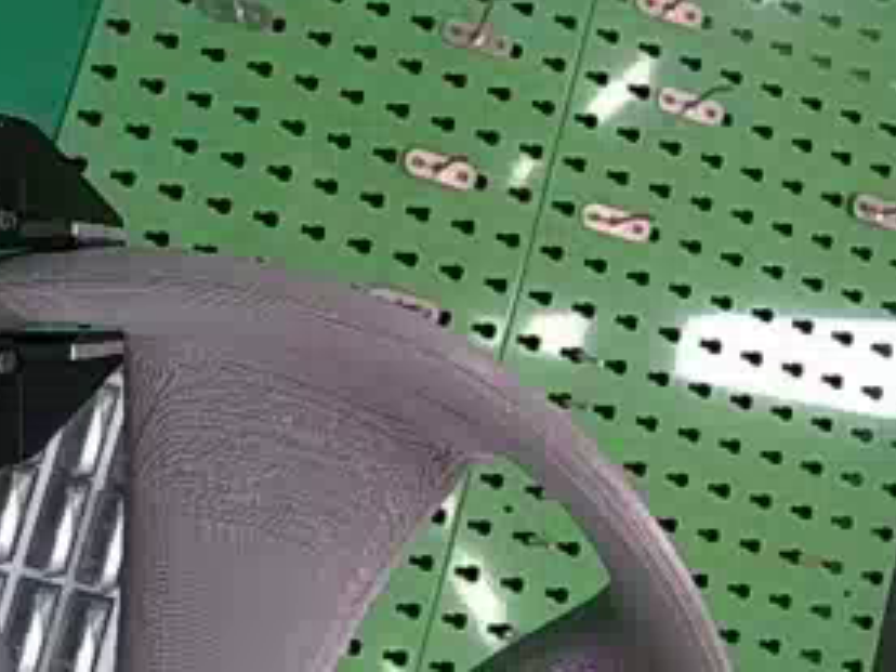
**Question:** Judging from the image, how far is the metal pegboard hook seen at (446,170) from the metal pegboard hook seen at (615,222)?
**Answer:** around 19.0cm

